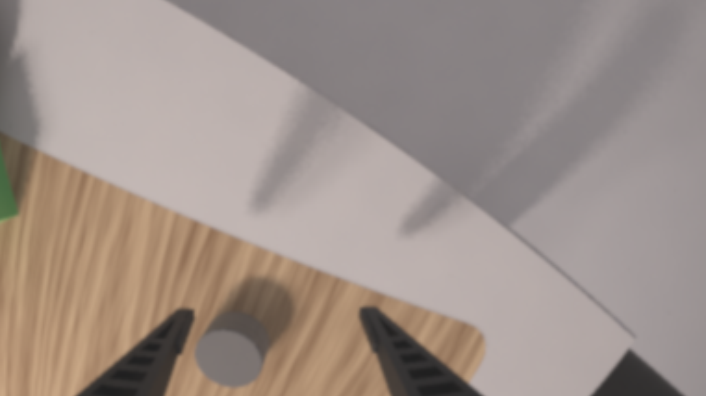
The depth of the cylinder at pixel column 232, row 348 is 0.172m.
The depth of point column 666, row 134 is 0.828m.
The depth of point column 280, row 136 is 0.179m.
The depth of point column 302, row 387 is 0.199m.
The depth of point column 560, row 80 is 0.798m.
The depth of point column 606, row 293 is 0.880m.
Point column 32, row 280 appears at a camera distance of 0.185m.
Point column 693, row 239 has a depth from the camera of 0.875m.
